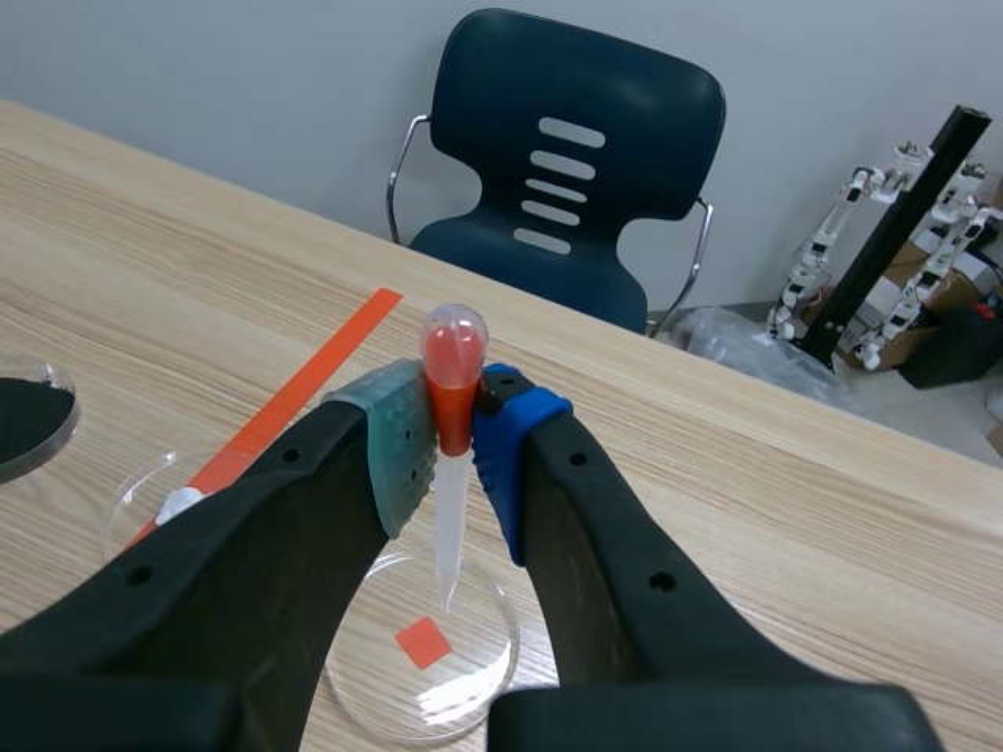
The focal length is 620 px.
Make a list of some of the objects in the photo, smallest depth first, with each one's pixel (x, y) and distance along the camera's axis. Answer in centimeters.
1. clear petri dish: [406, 669]; 28.1 cm
2. small red square: [425, 644]; 29.1 cm
3. white cotton ball: [181, 500]; 30.3 cm
4. clear petri dish: [141, 497]; 31.6 cm
5. clear petri dish: [39, 409]; 33.7 cm
6. red tape strip: [270, 422]; 36.8 cm
7. dark blue chair: [571, 135]; 99.2 cm
8. clear plastic bag: [721, 336]; 161.8 cm

